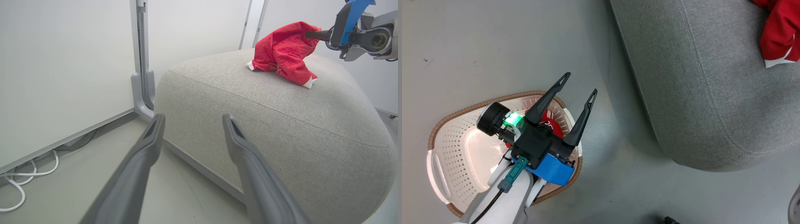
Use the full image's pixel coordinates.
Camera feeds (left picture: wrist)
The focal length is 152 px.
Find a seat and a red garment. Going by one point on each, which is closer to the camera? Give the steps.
Seat: pixel (279, 130), depth ≈ 27.1 cm
Red garment: pixel (283, 53), depth ≈ 34.1 cm
Compare the depths: 27.1 < 34.1
Closer to the camera: seat
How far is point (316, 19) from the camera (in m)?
1.08
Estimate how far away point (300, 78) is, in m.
0.32
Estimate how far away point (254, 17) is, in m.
1.32
